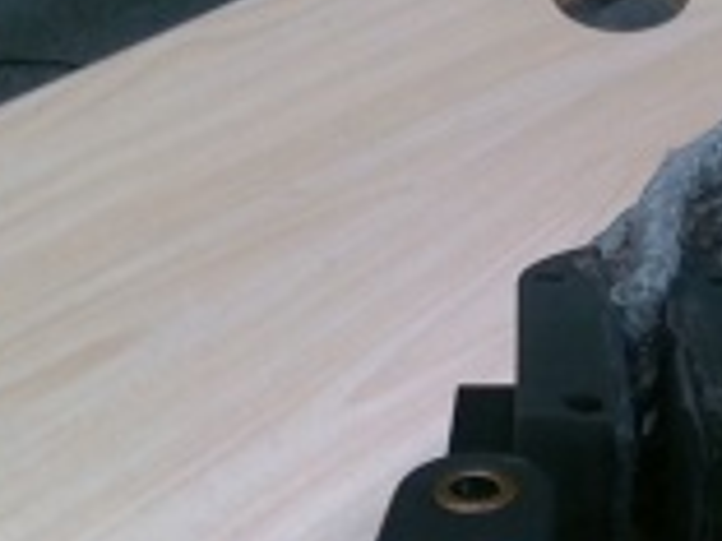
Query: Depth of the spot at pixel <2, 2> minus depth of the spot at pixel <469, 312>? [inches]
Result: 50.6
Query: Okay, the spot at pixel <252, 71> versus the spot at pixel <238, 335>: which one's closer to the camera?
Result: spot at pixel <238, 335>
Query: Which one is less deep in the scene, the spot at pixel <108, 39> or the spot at pixel <349, 39>?
Result: spot at pixel <349, 39>
Query: Now find how far the spot at pixel <469, 312> is from the spot at pixel <349, 39>. [inches]
Result: 5.1
